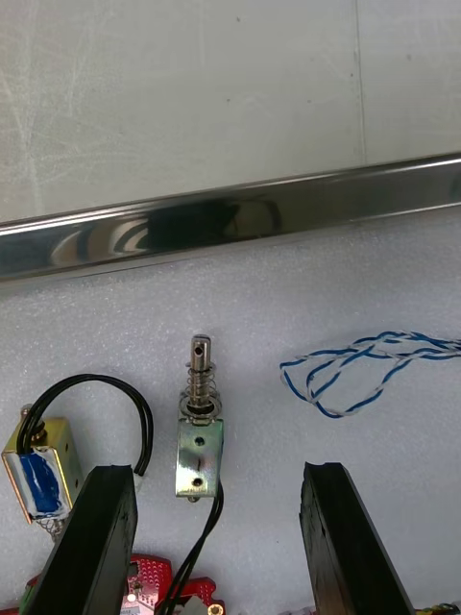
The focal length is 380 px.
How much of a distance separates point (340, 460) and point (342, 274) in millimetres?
72

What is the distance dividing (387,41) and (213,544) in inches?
7.05

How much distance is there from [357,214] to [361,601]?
75 mm

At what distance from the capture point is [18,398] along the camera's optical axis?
11.9 cm

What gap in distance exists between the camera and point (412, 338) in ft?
0.418

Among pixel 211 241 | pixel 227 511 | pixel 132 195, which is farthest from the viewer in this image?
pixel 227 511

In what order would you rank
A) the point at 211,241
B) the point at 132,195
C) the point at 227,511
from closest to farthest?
the point at 211,241
the point at 132,195
the point at 227,511

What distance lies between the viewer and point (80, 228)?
0.257ft

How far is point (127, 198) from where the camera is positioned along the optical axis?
10.8 cm

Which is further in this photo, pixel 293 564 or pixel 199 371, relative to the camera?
pixel 293 564

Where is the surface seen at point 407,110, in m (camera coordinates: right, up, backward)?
(0.054, 0.055, -0.109)

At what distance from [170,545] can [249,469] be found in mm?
45

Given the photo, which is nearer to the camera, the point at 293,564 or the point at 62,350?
the point at 62,350

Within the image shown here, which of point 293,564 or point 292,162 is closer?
point 292,162

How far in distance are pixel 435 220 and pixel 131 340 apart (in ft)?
0.332

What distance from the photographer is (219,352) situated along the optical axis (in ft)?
0.398

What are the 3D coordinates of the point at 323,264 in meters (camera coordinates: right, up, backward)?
(0.031, 0.010, -0.116)

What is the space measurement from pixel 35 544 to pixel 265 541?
87 millimetres

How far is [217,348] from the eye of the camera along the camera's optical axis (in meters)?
0.121

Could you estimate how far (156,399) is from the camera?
124 millimetres

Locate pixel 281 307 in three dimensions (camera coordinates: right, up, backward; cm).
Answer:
(1.9, -0.3, -11.9)

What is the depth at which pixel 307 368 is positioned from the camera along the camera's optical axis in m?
0.127

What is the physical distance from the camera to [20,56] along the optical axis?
9.5 cm
